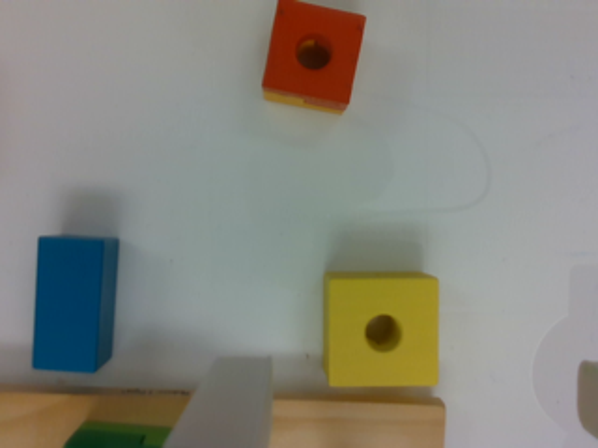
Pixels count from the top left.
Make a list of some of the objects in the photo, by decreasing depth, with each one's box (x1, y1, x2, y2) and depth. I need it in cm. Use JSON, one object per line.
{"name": "yellow block", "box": [323, 273, 439, 386], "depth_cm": 28.1}
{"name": "yellow block", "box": [263, 91, 344, 114], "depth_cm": 27.7}
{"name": "red block", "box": [262, 0, 366, 114], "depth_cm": 27.1}
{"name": "wooden board", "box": [0, 390, 445, 448], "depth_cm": 26.9}
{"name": "blue block", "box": [34, 237, 118, 373], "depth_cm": 25.8}

